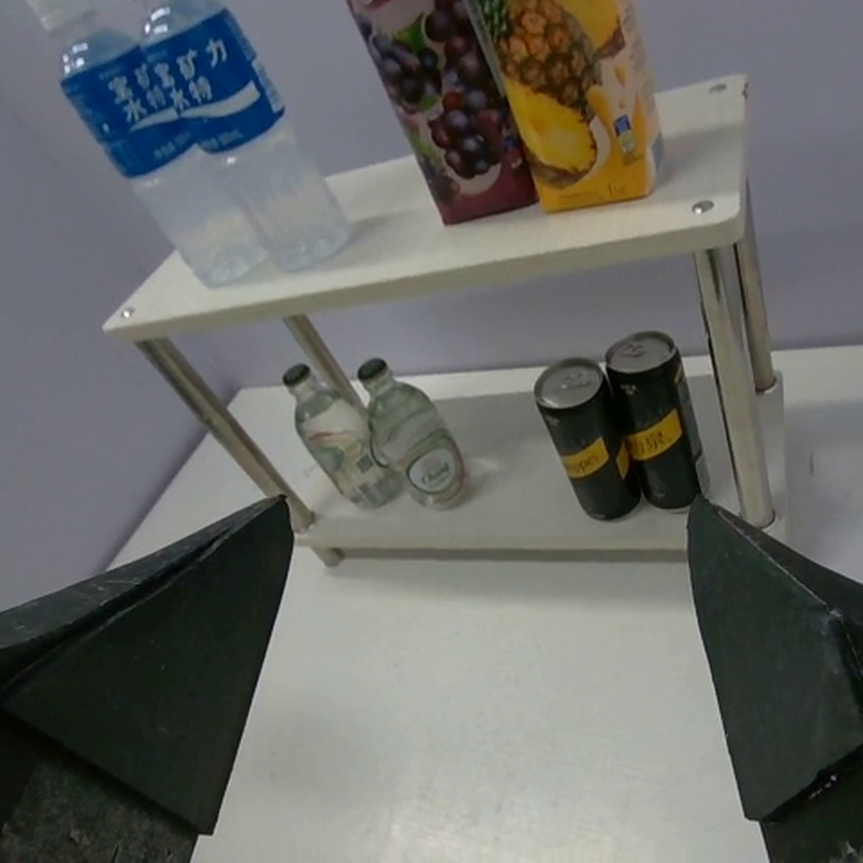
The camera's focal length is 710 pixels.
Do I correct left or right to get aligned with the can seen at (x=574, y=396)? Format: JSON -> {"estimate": "right"}
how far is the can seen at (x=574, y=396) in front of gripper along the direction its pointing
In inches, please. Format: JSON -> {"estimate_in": 10.8}
